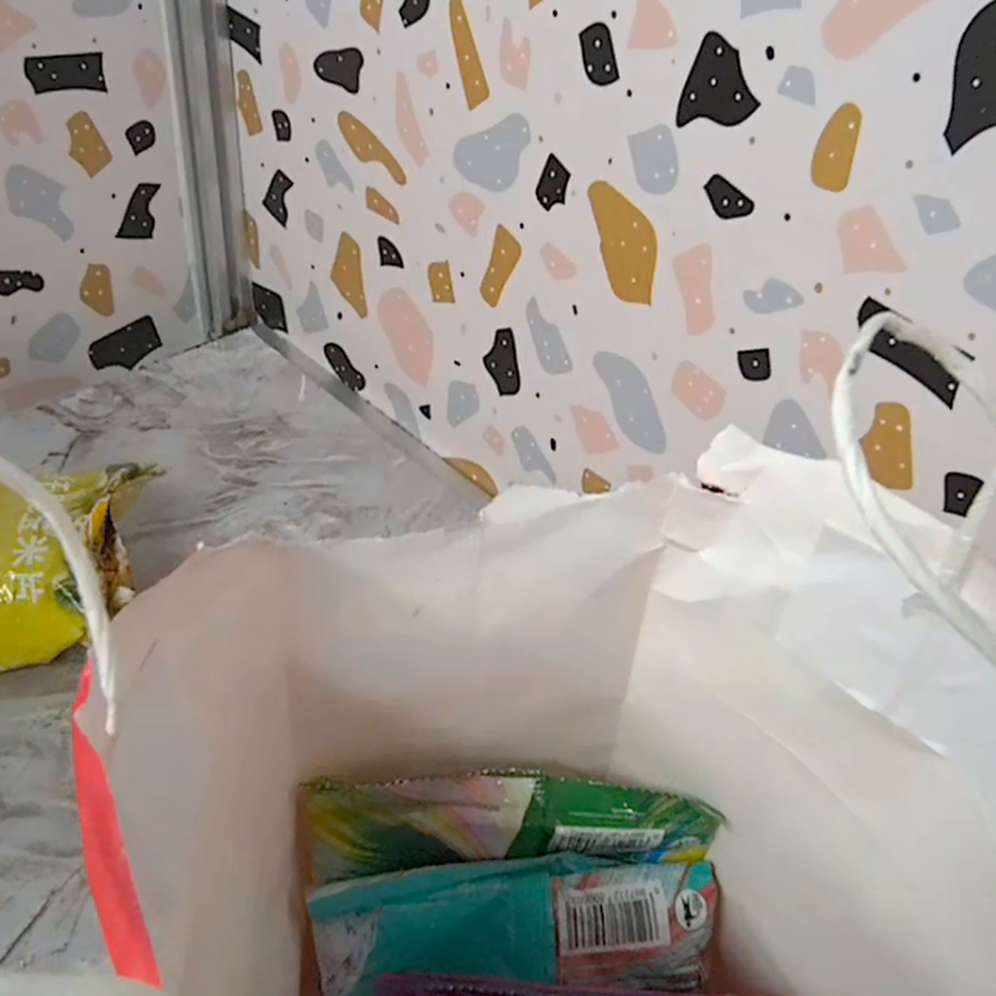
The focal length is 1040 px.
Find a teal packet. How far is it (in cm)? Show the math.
Location: (556, 918)
Edge pixels: (317, 956), (716, 909)
Span in the image = sqrt((716 - 317)**2 + (956 - 909)**2) = 402 px
Actual span ~ 12.8 cm
Depth = focal length * actual span / span in the image = 1040 * 12.8 / 402 = 33.1 cm
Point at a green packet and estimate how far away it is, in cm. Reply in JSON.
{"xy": [382, 828], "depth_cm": 32.7}
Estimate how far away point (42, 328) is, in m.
0.748
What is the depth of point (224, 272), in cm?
81.0
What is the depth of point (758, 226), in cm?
48.0
